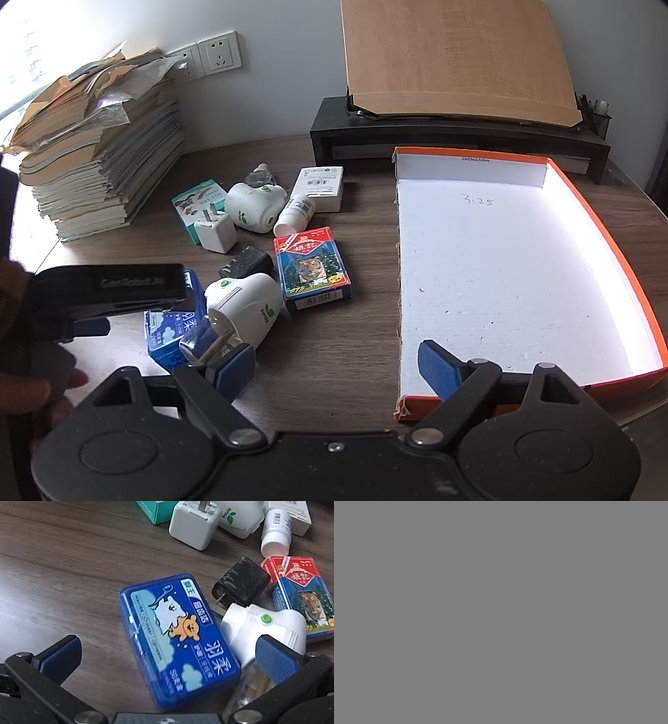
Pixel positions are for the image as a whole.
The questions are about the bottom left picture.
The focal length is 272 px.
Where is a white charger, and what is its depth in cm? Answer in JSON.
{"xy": [194, 522], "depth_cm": 23.8}
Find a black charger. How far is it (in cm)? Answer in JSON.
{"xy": [241, 585], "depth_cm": 21.8}
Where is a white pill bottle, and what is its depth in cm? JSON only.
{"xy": [276, 531], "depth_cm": 25.6}
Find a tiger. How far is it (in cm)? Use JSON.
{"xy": [305, 596], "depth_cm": 22.6}
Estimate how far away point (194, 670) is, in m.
0.149
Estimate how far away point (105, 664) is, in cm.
18.4
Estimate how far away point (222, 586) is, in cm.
21.9
